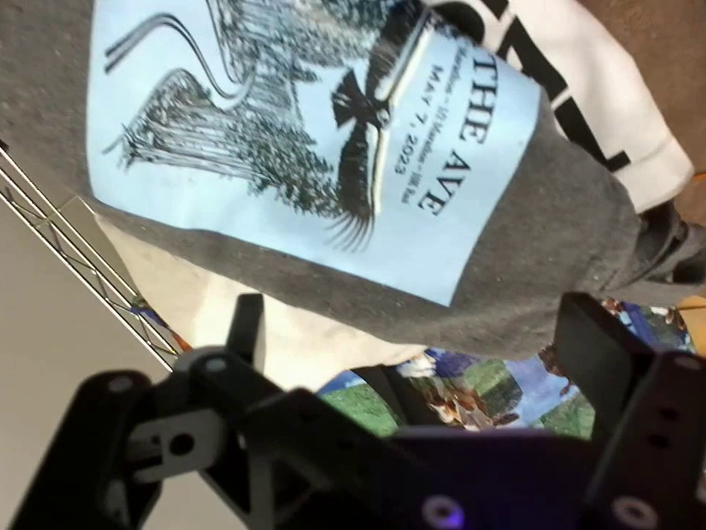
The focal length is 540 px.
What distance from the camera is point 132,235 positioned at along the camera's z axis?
34.3cm

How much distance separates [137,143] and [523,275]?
9.20 inches

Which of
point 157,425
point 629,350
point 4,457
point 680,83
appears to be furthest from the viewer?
point 680,83

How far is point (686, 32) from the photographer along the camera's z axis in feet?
4.156

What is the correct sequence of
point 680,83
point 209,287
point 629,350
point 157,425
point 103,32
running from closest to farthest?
point 157,425
point 629,350
point 103,32
point 209,287
point 680,83

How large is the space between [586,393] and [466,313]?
0.623ft

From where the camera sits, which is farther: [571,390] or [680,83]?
[680,83]

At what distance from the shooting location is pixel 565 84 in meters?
0.312

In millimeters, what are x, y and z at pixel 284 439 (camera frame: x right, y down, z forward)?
(-11, 28, 87)

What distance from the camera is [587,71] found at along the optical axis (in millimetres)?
311

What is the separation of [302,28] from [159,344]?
377 millimetres

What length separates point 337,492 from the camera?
0.256ft

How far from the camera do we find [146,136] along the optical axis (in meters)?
0.288

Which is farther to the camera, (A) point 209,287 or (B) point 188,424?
(A) point 209,287

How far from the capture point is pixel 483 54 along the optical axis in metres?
0.275

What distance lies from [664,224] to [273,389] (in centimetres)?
33.9

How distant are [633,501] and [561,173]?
24.2cm

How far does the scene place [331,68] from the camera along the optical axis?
270 millimetres

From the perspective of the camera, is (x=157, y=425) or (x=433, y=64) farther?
(x=433, y=64)

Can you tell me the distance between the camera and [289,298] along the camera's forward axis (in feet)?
1.140

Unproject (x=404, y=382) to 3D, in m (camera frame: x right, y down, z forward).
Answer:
(0.044, 0.102, 0.470)

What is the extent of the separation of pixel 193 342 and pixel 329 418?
0.353m

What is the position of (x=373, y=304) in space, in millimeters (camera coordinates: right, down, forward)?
(12, 25, 342)
